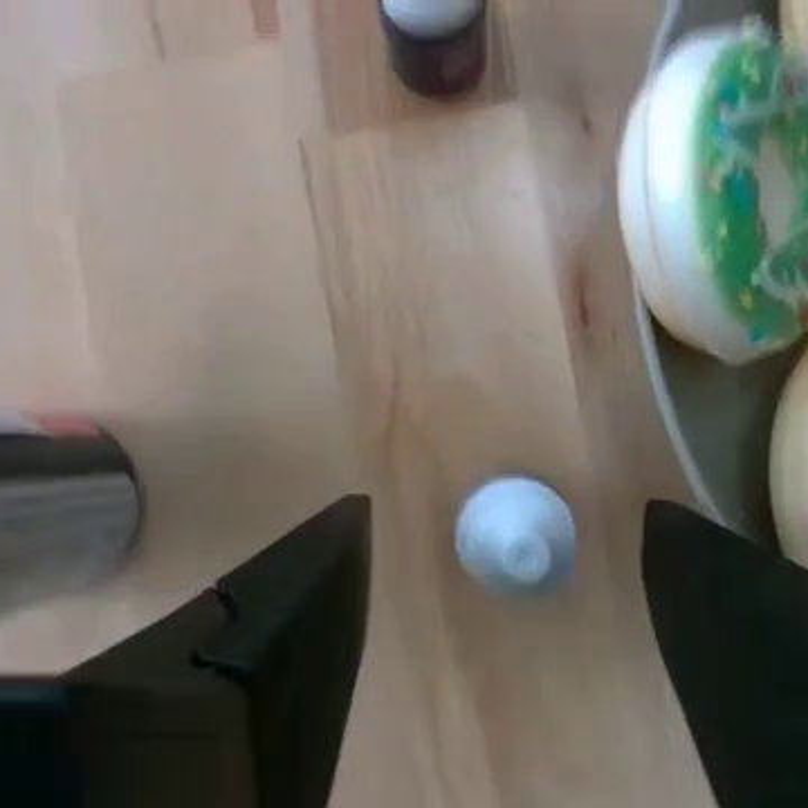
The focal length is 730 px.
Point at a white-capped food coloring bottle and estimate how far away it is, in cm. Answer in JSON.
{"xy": [515, 535], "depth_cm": 9.3}
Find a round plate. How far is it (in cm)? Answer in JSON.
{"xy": [699, 438], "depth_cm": 11.2}
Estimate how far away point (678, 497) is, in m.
0.135
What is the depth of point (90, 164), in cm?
14.1
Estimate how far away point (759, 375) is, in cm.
12.1
